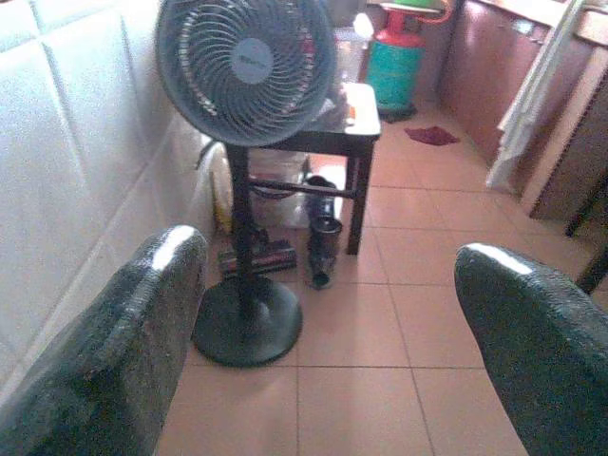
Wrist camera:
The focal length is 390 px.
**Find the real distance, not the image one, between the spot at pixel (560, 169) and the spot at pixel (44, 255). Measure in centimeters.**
~136.6 cm

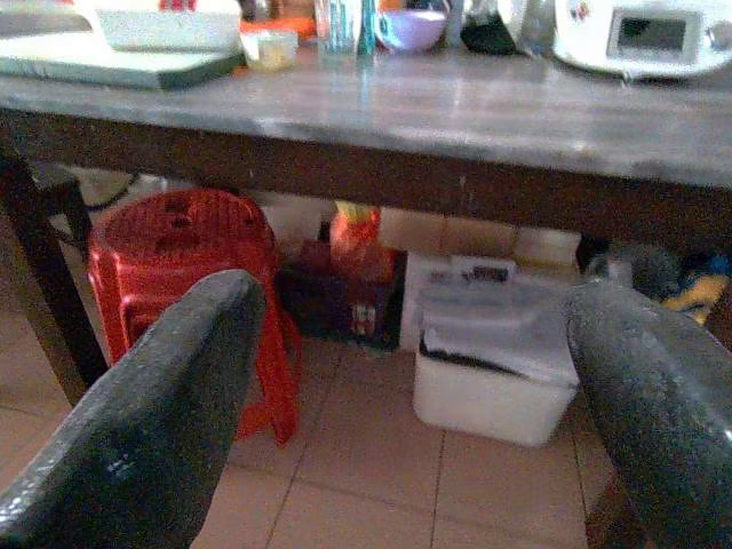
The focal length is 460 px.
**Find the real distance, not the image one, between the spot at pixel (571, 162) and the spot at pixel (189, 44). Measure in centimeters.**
~50.8 cm

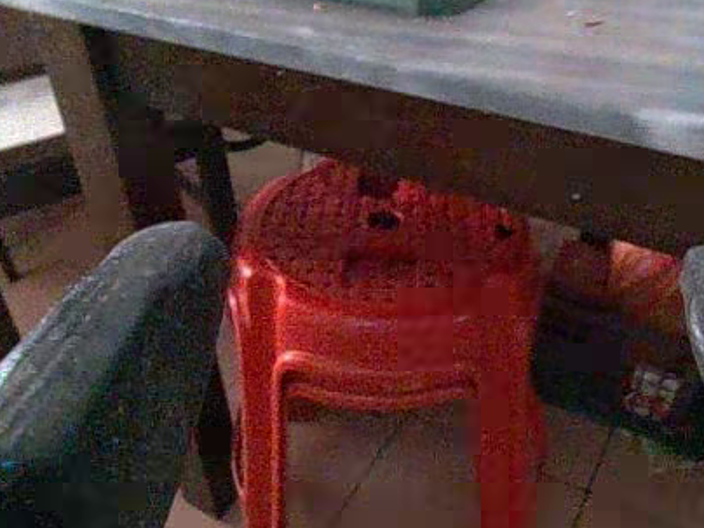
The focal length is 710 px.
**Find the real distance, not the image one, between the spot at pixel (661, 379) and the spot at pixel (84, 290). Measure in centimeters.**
~91.7 cm

